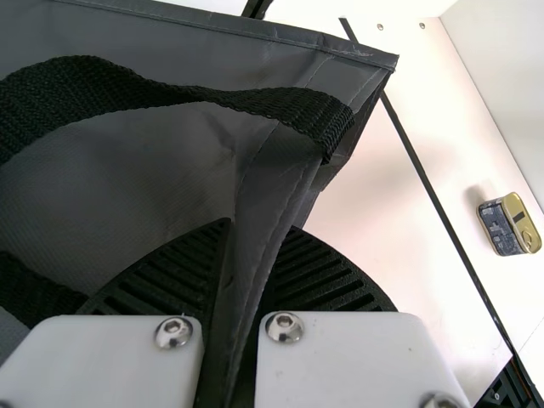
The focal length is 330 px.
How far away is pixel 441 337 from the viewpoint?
1.451 ft

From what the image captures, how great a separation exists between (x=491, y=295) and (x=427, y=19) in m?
0.56

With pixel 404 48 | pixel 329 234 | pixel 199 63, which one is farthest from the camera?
pixel 404 48

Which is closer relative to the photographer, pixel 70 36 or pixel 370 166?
pixel 70 36

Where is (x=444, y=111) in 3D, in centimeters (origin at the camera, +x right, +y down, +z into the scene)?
(32.1, -16.1, 61.0)

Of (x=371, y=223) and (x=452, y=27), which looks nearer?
(x=371, y=223)

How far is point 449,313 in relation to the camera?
18.21 inches

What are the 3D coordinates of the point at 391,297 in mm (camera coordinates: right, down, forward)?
(154, 126, 424)

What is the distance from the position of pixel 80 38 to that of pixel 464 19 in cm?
73.8

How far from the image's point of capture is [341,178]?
44.5cm

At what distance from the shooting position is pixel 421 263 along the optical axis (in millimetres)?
466

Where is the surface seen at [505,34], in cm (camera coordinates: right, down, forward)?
(44.9, -31.6, 63.1)

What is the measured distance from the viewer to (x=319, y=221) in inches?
16.06

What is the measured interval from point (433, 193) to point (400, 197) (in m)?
0.08

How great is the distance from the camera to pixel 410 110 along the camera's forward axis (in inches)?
22.12

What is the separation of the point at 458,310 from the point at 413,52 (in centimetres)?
46.3

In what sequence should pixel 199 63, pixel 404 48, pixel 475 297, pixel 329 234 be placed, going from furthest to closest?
pixel 404 48, pixel 475 297, pixel 329 234, pixel 199 63

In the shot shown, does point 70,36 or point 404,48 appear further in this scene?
point 404,48

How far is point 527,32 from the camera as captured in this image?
23.85 inches

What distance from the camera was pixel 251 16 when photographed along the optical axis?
45.0 cm

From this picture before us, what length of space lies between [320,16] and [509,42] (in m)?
0.39

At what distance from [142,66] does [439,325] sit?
1.537 ft

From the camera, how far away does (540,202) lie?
662mm
